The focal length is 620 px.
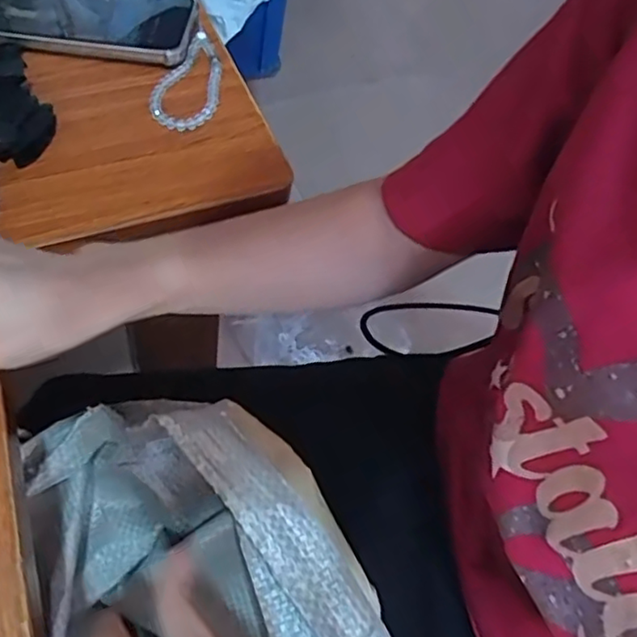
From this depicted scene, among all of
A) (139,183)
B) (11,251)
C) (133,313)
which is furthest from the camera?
(139,183)

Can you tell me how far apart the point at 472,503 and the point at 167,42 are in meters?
0.371

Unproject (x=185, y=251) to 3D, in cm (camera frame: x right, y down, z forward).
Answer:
(-7.0, -3.5, 31.2)

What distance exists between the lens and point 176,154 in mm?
405

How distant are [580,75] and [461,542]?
0.256 meters

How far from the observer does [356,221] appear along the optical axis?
0.359m

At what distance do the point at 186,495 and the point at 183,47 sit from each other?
1.070 feet

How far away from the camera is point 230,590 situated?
0.428 meters

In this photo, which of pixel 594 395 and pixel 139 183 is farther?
pixel 139 183

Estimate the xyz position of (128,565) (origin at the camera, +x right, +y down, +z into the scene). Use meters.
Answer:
(-0.135, 0.170, 0.432)

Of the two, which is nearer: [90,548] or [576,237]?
[576,237]

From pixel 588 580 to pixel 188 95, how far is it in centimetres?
37.3

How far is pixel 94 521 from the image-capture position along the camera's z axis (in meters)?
0.439

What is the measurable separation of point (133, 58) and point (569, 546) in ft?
1.318

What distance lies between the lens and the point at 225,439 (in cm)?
35.5

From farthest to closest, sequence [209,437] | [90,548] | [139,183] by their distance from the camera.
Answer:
[90,548] > [139,183] > [209,437]

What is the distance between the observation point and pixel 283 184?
403mm

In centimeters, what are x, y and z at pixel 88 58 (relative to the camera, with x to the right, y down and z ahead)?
(-17.4, -19.7, 43.4)

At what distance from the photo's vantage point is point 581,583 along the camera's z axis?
0.857ft

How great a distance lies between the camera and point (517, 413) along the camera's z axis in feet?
0.952

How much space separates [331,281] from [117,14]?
0.276m

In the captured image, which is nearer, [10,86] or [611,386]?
[611,386]

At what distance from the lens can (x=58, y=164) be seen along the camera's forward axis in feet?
1.255
